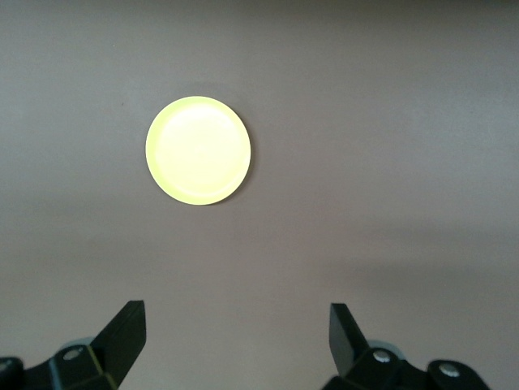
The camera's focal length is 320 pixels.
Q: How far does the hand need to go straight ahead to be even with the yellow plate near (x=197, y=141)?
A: 16.1 in.
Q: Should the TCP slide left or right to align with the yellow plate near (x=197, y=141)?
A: Left.
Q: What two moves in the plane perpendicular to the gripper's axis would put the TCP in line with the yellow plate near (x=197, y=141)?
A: Left: 3.9 in / up: 4.3 in.
